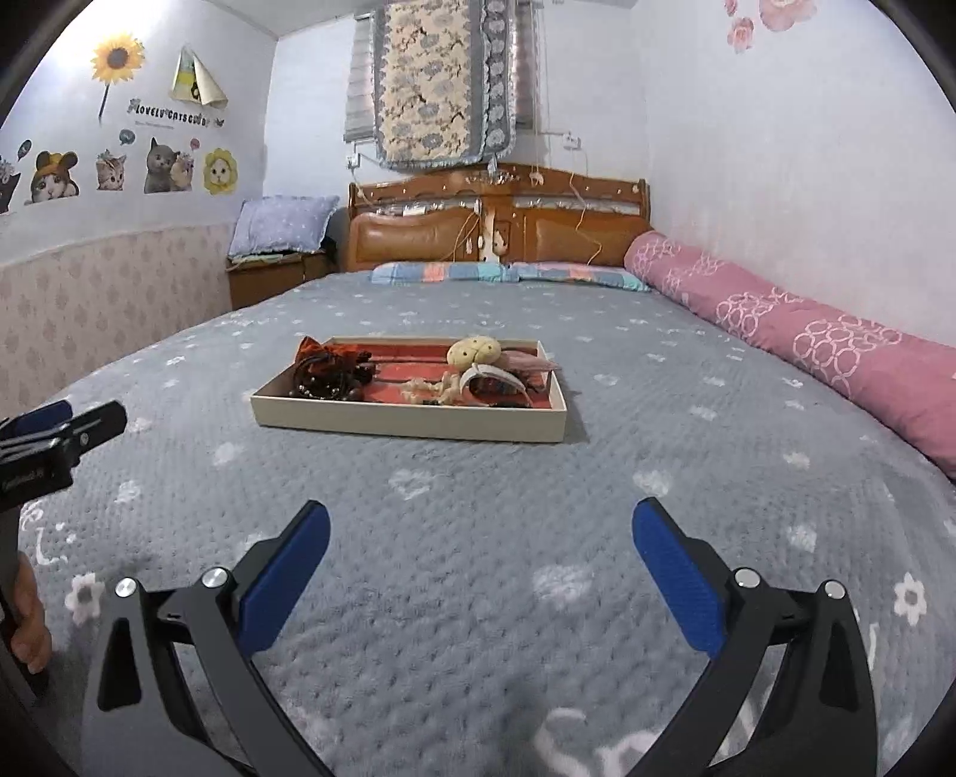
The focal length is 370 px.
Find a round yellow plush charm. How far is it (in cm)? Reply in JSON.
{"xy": [469, 352], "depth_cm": 39.9}
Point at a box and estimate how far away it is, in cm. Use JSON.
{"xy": [273, 408], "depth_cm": 34.5}
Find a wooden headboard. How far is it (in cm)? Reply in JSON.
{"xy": [466, 214], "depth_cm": 189.6}
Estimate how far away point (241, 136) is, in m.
1.572
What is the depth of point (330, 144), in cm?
185.4
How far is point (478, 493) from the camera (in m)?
0.275
